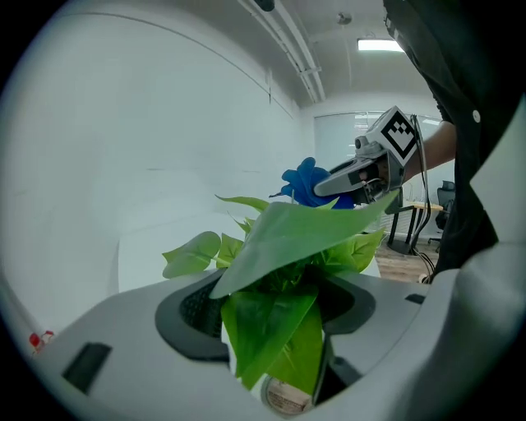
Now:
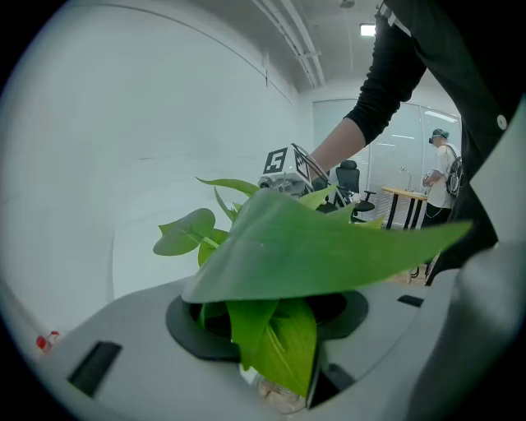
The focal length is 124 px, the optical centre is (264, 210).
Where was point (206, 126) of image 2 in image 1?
[214, 142]
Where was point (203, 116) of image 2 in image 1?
[211, 132]
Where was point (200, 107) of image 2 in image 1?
[208, 123]
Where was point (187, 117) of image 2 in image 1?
[196, 133]
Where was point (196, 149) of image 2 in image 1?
[204, 164]
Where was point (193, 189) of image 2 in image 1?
[200, 202]
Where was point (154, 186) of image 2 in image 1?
[163, 198]
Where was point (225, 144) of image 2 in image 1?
[231, 159]
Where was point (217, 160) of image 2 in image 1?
[223, 175]
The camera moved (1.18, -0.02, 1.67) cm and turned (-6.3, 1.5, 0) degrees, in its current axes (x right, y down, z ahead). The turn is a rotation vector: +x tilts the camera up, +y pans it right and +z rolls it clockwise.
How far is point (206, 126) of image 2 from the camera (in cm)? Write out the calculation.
Same point in image 1: (214, 142)
Lens distortion: too large to triangulate
Estimated depth ~ 71.4 cm
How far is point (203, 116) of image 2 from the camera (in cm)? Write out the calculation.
Same point in image 1: (211, 132)
Lens distortion: too large to triangulate
Estimated depth ~ 67.1 cm
